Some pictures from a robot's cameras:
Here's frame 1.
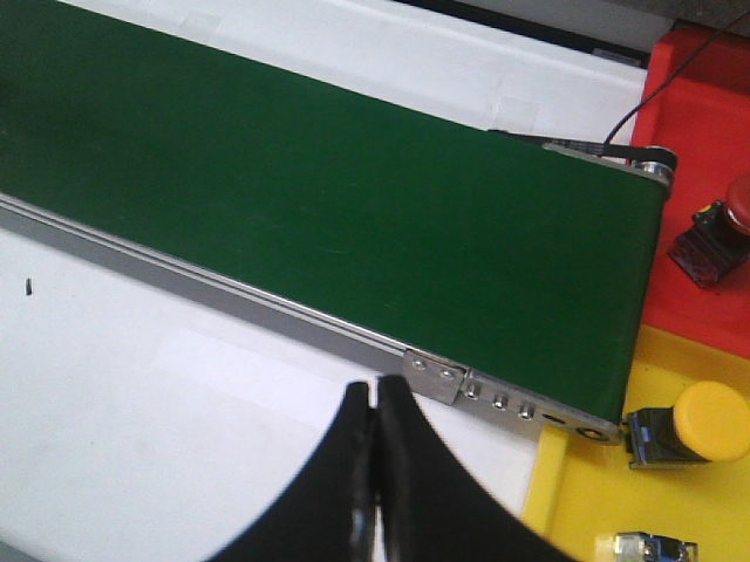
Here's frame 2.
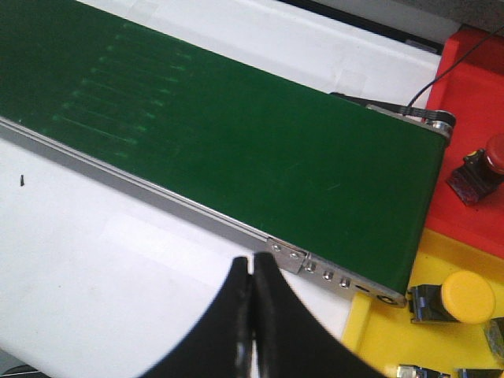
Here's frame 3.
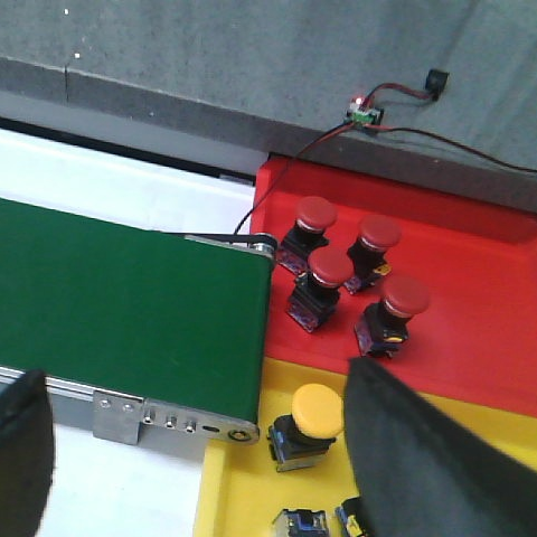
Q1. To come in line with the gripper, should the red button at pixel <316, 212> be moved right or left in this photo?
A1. left

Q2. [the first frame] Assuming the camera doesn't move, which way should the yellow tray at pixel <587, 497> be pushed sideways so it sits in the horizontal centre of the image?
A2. left

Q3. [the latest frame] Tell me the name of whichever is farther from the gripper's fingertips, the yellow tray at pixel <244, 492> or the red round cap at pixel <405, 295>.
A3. red round cap

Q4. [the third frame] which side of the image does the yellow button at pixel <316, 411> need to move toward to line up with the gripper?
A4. left

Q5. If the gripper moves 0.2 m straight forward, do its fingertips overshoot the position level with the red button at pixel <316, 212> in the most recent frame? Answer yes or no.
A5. no

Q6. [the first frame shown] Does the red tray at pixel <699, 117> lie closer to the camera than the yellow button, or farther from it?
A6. farther

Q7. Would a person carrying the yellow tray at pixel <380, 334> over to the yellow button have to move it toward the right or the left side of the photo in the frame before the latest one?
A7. right

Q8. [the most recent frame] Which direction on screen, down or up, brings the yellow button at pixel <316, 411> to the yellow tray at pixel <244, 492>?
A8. down

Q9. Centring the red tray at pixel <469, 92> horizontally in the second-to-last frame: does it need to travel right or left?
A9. left

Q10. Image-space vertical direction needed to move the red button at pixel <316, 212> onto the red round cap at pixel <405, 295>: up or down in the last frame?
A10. down

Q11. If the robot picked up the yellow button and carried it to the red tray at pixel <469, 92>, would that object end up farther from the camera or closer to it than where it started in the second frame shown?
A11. farther

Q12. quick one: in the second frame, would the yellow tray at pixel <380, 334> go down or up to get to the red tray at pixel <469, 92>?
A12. up

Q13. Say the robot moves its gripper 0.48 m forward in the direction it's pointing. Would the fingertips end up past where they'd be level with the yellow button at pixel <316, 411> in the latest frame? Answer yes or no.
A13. yes

